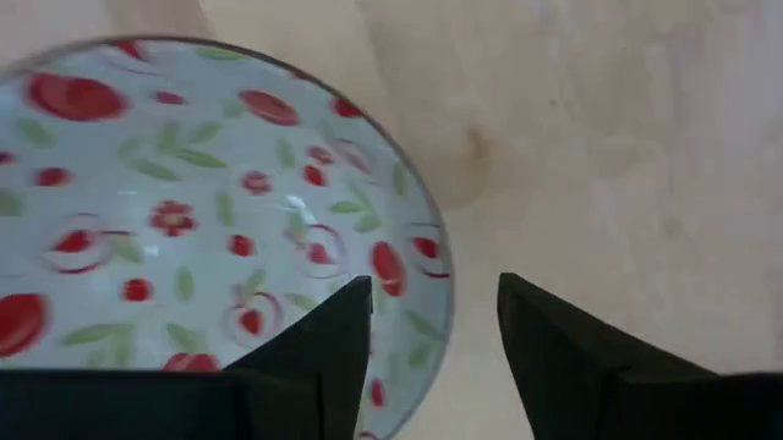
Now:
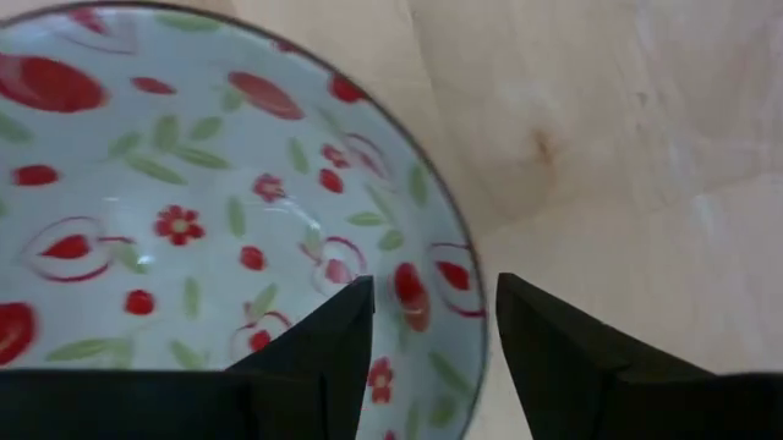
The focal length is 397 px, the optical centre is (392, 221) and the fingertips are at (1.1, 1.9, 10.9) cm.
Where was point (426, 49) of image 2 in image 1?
[381, 58]
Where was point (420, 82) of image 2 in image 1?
[376, 86]
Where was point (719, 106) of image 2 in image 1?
[610, 112]
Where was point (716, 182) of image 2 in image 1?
[612, 173]
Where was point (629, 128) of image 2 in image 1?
[544, 128]
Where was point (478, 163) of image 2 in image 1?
[426, 155]
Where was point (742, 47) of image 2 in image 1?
[624, 64]
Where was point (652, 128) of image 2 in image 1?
[561, 129]
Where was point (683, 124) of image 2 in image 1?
[584, 125]
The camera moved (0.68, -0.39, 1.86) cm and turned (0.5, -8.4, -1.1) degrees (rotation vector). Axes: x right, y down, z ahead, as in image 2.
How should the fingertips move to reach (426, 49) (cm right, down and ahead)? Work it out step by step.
In image 1: (381, 58)
Lens distortion: small
Without the rotation = (381, 58) rotated by (-0.5, 8.4, 1.1) degrees = (442, 61)
Shift in x = 442 − 426 = 16 px
Pixels from centre = 442 − 392 = 50 px
Depth = (focal length × move right − pixels from centre × move ahead) / shift = (397 × 0.68 − 50 × 1.86) / 16 = (269.96 − 93) / 16 = 176.96 / 16 = 11.1 cm
Right of the camera = (x − centre x) × depth / focal length = (426 − 392) × 11.1 / 397 = 1.0 cm
Down from the camera = (y − centre y) × depth / focal length = (49 − 221) × 11.1 / 397 = -4.8 cm
From the fingertips = (right, down, depth) − fingertips = (1.0, -4.8, 11.1) − (1.1, 1.9, 10.9) = (-0.1, -6.7, 0.2) cm
Between the fingers? no
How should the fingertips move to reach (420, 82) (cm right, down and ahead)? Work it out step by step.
In image 1: (376, 86)
Lens distortion: small
Without the rotation = (376, 86) rotated by (-0.5, 8.4, 1.1) degrees = (437, 89)
Shift in x = 437 − 420 = 17 px
Pixels from centre = 437 − 392 = 45 px
Depth = (focal length × move right − pixels from centre × move ahead) / shift = (397 × 0.68 − 45 × 1.86) / 17 = (269.96 − 83.7) / 17 = 186.26 / 17 = 11.0 cm
Right of the camera = (x − centre x) × depth / focal length = (420 − 392) × 11.0 / 397 = 0.8 cm
Down from the camera = (y − centre y) × depth / focal length = (82 − 221) × 11.0 / 397 = -3.9 cm
From the fingertips = (right, down, depth) − fingertips = (0.8, -3.9, 11.0) − (1.1, 1.9, 10.9) = (-0.3, -5.8, 0.1) cm
Between the fingers? no
